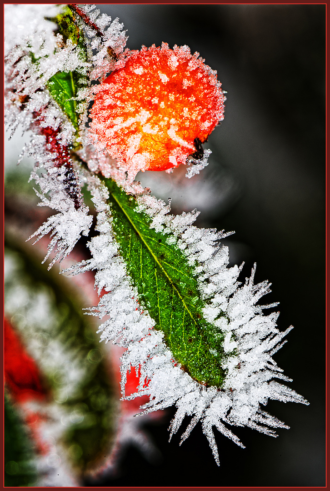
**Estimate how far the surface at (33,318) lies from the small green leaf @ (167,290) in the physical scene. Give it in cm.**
Roughly 1.4 cm.

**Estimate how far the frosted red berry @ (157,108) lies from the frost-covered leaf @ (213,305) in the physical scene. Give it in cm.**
Roughly 1.2 cm.

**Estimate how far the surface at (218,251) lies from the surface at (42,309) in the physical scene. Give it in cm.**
Roughly 1.6 cm.

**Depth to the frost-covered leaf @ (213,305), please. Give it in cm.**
The depth is 2.0 cm.

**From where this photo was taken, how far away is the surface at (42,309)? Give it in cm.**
Estimated at 2.7 cm.

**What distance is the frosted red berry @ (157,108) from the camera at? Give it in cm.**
Maybe 1.9 cm.

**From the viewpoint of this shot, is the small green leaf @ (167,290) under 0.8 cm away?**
No.

